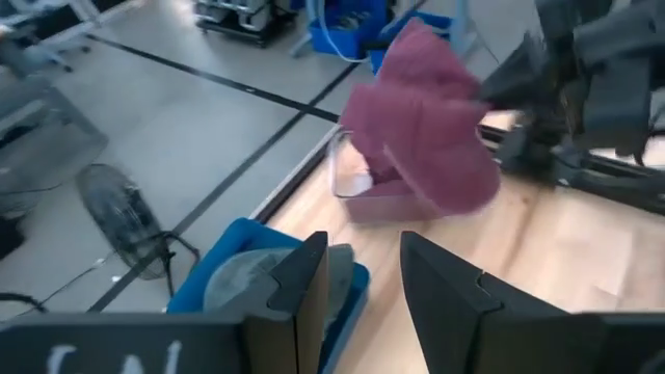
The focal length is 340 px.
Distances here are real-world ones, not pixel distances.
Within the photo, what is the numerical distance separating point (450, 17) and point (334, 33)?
0.844 metres

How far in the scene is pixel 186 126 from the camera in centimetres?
230.7

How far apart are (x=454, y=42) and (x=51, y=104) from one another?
8.531 ft

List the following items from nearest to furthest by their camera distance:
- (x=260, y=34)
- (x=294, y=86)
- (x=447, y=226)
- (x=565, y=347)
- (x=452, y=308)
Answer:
(x=565, y=347) < (x=452, y=308) < (x=447, y=226) < (x=294, y=86) < (x=260, y=34)

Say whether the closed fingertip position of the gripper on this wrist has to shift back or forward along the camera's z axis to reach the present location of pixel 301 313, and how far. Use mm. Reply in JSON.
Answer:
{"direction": "back", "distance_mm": 43}

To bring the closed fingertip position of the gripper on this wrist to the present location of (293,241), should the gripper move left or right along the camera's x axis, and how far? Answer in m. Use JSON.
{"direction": "left", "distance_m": 0.075}

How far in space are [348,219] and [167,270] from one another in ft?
3.337

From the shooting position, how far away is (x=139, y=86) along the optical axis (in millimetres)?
2745

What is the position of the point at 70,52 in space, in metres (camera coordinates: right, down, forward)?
(-2.701, -1.403, 3.390)

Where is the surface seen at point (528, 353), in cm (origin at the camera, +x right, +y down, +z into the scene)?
(2.7, 2.3, 4.6)

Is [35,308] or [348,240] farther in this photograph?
[35,308]

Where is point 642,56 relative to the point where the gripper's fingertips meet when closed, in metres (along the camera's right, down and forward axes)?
(0.208, -0.114, 0.128)

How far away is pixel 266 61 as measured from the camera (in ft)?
8.845

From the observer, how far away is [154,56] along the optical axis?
306.4 centimetres

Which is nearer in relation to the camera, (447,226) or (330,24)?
(447,226)

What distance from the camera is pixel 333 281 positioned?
0.435 meters

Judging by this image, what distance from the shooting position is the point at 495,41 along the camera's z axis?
238.9cm

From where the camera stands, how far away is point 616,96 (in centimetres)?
23.8

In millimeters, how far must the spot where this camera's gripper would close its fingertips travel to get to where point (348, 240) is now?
471

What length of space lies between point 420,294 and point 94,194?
158.7cm

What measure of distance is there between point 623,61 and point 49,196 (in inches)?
102.84

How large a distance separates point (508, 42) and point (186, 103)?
93.15 inches

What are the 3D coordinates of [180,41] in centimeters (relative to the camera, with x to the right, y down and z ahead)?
(-147.6, -142.0, 317.8)

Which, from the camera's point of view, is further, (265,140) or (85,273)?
(265,140)

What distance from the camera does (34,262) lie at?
5.569 feet

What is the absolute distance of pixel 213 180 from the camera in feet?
6.338

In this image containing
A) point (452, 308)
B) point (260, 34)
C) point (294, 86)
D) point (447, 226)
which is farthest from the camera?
point (260, 34)
